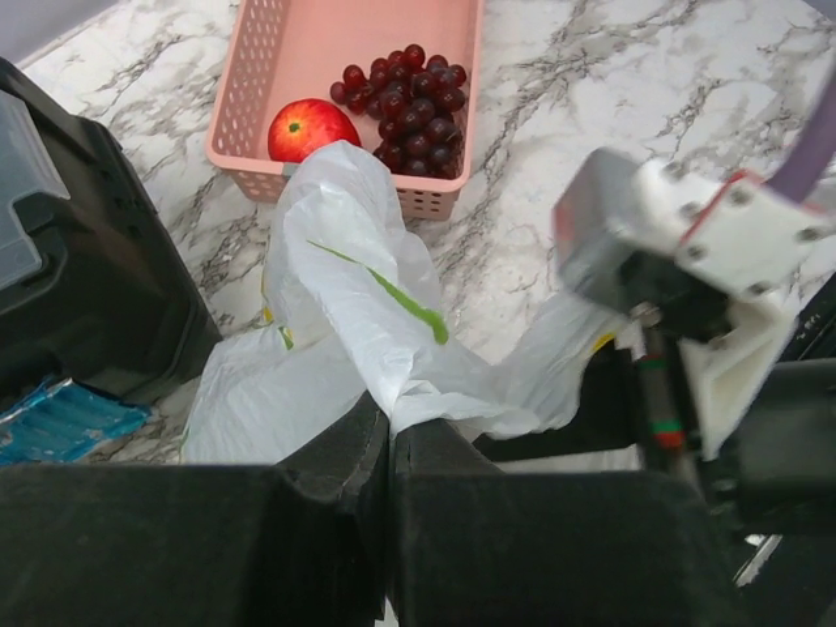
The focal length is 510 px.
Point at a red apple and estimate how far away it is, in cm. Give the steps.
Location: (308, 124)
Edge pixels: (267, 140), (348, 117)
Size in the image = sqrt((348 - 267)^2 + (140 - 117)^2) = 84 px
Physical size ≈ 6.9 cm
Depth = focal length * physical size / size in the image = 510 * 6.9 / 84 = 41.9 cm
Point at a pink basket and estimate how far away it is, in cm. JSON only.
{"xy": [291, 46], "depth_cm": 52.2}
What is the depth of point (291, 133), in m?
0.413
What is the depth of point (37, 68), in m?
0.514
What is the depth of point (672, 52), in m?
0.534
